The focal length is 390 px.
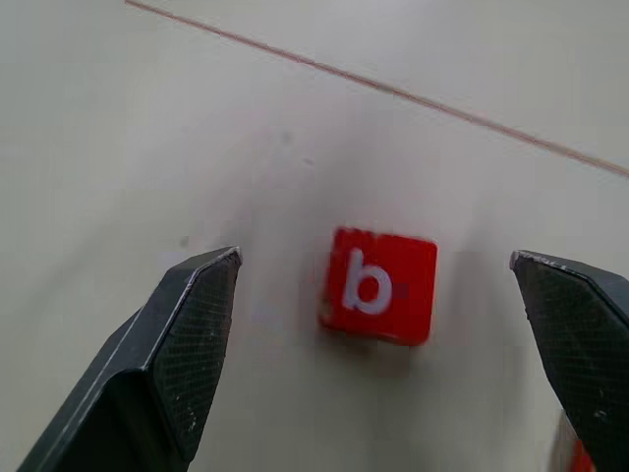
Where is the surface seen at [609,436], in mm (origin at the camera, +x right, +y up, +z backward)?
(51, -34, -65)

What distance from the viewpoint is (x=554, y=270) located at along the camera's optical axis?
3.26 inches

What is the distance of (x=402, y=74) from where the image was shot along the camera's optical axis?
166 mm

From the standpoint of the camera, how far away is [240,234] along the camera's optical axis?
0.422ft

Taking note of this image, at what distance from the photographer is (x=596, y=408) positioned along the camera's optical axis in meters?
0.067

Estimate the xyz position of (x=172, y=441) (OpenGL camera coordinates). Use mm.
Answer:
(-23, -34, -64)

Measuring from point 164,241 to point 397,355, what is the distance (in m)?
0.081

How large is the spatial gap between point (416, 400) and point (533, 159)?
0.331 feet

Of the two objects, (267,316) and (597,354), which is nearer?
(597,354)

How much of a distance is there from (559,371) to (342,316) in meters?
0.051

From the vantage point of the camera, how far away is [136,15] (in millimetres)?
183

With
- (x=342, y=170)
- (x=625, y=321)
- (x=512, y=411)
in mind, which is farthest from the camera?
(x=342, y=170)

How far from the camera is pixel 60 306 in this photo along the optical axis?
11.7cm

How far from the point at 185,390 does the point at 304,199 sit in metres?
0.082

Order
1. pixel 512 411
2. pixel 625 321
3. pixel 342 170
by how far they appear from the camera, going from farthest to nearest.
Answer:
1. pixel 342 170
2. pixel 512 411
3. pixel 625 321

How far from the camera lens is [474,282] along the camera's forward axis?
0.117 metres

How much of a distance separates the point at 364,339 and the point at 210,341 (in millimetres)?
49

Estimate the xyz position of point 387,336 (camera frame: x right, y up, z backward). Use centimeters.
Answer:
(2.1, -2.7, -10.4)

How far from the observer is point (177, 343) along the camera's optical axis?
6.5cm

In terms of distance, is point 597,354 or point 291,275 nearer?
point 597,354

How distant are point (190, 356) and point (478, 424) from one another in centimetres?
7.8

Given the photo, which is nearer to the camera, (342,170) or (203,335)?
(203,335)

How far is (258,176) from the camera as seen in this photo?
0.461ft
